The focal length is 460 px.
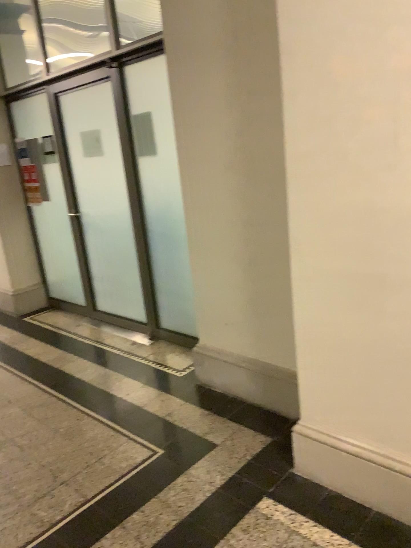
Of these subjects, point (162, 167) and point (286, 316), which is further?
point (162, 167)

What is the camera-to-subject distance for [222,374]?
113 inches

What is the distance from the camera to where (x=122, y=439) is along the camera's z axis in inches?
98.5

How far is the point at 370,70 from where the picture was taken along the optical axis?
4.85ft

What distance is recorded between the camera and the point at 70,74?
3693 millimetres

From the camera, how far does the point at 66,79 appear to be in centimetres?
374

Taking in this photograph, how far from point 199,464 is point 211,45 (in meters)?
2.09

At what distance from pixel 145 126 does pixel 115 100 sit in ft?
1.21

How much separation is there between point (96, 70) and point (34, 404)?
8.10ft

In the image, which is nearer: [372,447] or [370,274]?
[370,274]

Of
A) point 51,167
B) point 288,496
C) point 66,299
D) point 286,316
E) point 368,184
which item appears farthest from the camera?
point 66,299

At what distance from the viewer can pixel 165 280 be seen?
363 cm

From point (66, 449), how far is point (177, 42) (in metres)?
2.26

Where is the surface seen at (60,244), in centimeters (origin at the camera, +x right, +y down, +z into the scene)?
(-147, -24, 462)

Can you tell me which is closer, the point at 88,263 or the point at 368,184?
the point at 368,184

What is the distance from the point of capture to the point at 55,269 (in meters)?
4.78

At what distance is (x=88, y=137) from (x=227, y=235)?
6.26ft

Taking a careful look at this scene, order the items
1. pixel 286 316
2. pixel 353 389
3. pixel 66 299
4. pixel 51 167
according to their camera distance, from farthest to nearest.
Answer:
pixel 66 299 > pixel 51 167 > pixel 286 316 > pixel 353 389

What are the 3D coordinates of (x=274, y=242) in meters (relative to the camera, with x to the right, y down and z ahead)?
(0.36, -0.14, 2.38)

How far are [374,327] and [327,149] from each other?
0.67m

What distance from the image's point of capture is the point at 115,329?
407 cm

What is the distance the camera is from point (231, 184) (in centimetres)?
249

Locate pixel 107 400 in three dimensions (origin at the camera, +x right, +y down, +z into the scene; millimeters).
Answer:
(-622, 844, 2910)
